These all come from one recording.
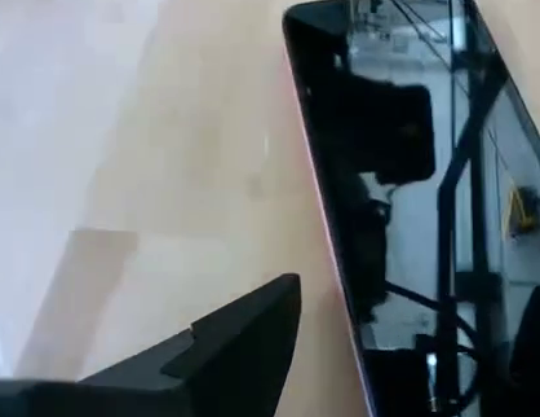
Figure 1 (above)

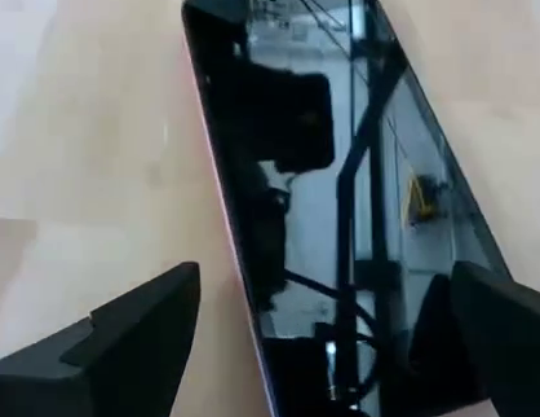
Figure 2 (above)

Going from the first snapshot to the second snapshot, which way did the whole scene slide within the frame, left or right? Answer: Left
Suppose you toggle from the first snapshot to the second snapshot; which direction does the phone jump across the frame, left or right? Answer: Left
